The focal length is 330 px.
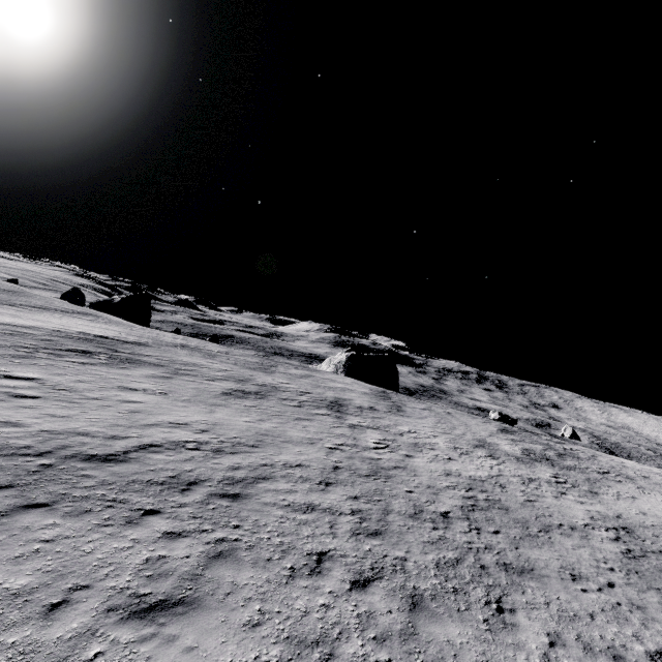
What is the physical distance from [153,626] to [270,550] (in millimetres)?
2769

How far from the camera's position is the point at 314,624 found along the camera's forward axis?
574 cm

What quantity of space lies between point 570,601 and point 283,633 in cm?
747

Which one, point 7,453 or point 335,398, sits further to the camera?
point 335,398

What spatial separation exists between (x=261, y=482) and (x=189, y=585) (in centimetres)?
471

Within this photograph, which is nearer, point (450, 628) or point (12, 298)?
point (450, 628)

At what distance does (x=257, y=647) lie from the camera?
507 centimetres

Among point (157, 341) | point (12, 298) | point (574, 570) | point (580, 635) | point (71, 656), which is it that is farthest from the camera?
point (12, 298)

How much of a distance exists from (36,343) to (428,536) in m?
27.0

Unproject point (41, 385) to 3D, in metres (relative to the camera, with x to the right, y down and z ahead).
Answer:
(-13.09, 2.46, 14.98)

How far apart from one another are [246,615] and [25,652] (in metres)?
2.91

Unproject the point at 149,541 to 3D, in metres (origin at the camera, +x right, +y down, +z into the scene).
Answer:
(-3.72, 4.31, 6.78)

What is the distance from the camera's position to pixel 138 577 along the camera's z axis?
229 inches

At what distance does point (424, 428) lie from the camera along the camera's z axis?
1035 inches

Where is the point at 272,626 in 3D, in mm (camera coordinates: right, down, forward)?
(-970, 4904, 5496)

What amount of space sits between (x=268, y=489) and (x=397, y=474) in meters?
6.59

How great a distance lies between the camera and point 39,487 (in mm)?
7660

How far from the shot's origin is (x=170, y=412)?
1555 centimetres

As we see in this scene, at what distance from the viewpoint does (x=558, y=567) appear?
32.0ft

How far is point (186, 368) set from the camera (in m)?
27.3

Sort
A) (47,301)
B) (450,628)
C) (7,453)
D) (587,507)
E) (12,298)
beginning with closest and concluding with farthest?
(450,628) < (7,453) < (587,507) < (12,298) < (47,301)

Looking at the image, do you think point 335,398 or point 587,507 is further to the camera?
point 335,398

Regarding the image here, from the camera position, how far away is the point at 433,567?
8.26 m
